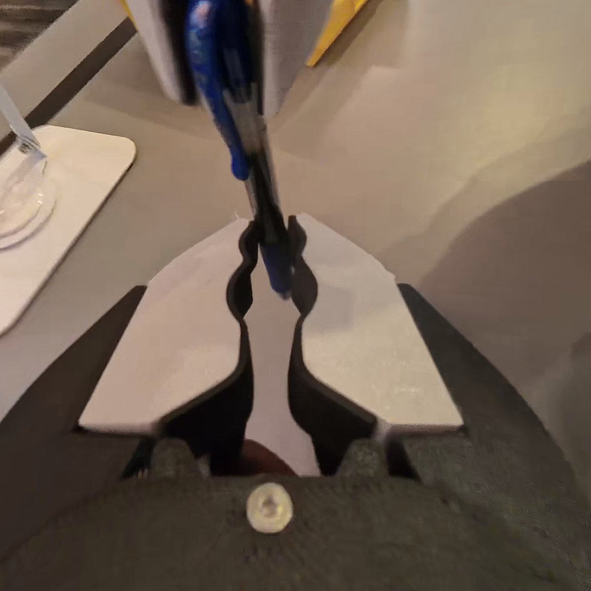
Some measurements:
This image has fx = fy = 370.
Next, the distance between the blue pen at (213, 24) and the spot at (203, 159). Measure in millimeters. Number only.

284

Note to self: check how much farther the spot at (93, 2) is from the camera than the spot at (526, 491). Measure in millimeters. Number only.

452

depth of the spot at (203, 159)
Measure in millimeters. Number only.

327

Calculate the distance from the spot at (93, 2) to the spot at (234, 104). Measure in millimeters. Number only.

679

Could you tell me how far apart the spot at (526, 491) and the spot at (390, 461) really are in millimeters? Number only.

19

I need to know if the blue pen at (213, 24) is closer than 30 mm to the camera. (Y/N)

N.

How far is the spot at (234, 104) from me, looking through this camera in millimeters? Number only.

78

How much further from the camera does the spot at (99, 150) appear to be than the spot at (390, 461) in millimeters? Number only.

287

